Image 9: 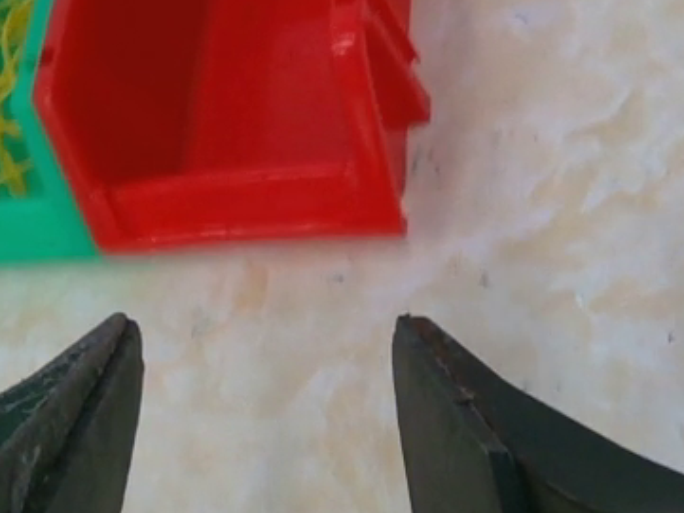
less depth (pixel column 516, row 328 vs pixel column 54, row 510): pixel column 54, row 510
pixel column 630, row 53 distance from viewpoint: 28 cm
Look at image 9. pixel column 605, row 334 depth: 25 cm
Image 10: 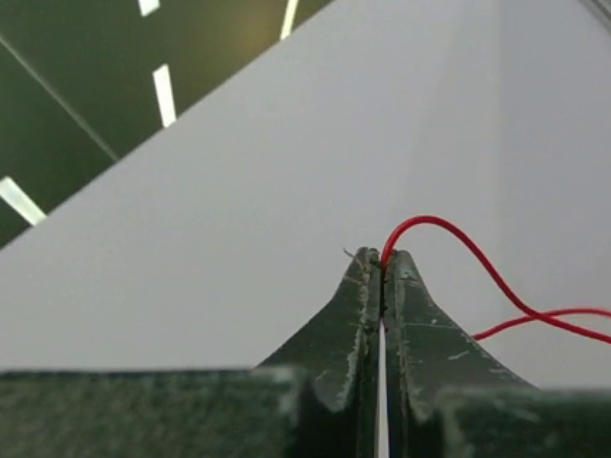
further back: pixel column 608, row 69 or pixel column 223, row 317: pixel column 608, row 69
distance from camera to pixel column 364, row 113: 77 cm
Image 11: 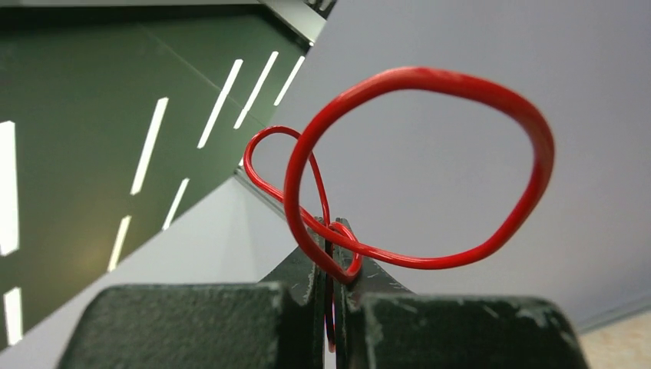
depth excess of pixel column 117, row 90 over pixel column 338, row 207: 32 cm
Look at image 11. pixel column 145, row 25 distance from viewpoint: 164 cm
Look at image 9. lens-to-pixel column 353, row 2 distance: 24 cm
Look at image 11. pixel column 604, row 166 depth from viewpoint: 67 cm
